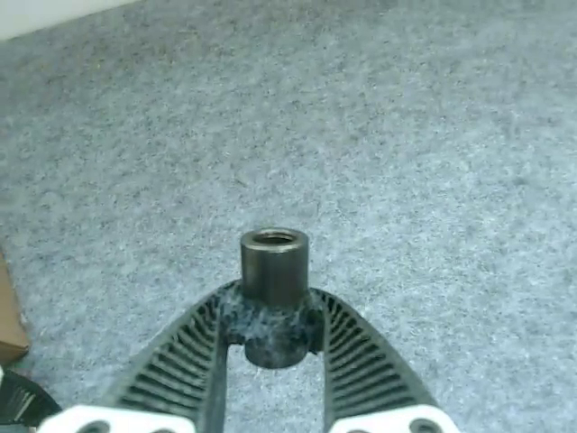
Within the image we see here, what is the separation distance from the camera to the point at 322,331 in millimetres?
106

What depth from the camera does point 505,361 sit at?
7.47 inches

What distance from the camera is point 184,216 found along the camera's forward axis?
0.25 meters

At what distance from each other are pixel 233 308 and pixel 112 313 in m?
0.15

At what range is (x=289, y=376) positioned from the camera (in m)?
0.20

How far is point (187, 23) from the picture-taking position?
333 mm

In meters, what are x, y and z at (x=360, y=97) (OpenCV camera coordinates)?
(0.041, -0.080, 0.273)

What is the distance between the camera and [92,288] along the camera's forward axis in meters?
0.23

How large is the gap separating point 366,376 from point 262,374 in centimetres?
12.5

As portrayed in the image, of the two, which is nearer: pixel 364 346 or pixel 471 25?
pixel 364 346

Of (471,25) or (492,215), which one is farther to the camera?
(471,25)

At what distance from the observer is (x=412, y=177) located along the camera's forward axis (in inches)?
9.47

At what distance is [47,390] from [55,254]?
0.258ft

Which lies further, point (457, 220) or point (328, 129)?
point (328, 129)

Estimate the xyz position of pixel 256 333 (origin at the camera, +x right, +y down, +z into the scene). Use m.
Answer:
(-0.011, 0.029, 0.102)

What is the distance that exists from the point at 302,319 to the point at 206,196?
0.16 m

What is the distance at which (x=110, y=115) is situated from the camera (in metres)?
0.30
